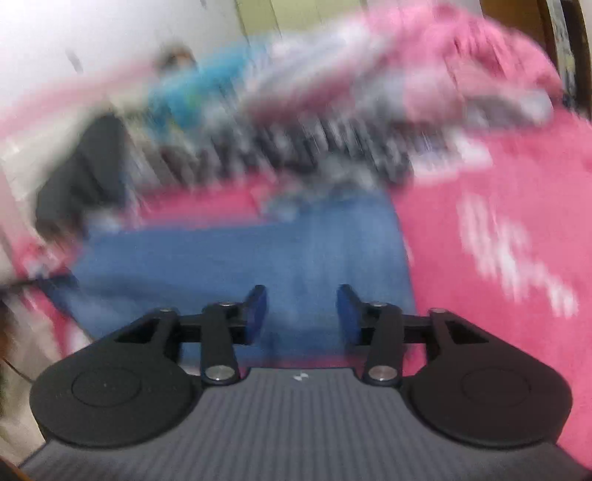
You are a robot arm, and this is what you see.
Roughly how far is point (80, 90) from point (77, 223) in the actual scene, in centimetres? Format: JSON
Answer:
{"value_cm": 93.5}
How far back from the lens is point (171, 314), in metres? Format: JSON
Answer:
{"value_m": 0.083}
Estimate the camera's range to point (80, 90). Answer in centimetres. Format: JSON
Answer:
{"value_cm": 90.4}
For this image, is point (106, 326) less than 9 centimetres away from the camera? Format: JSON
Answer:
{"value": false}
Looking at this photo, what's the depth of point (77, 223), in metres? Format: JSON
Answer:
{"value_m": 0.514}
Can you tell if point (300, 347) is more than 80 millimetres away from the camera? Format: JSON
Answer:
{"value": true}
